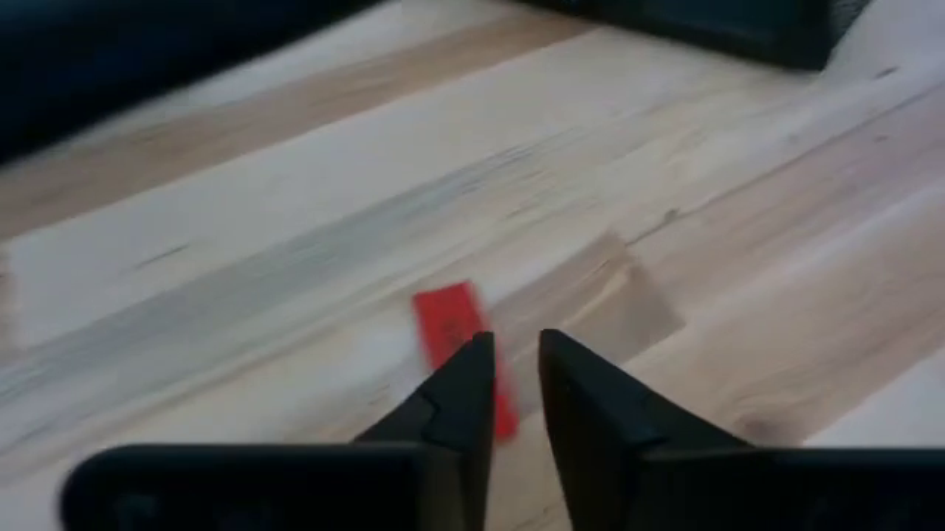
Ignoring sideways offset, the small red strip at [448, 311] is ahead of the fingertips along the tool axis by 1.6 inches.
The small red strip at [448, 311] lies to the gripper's left.
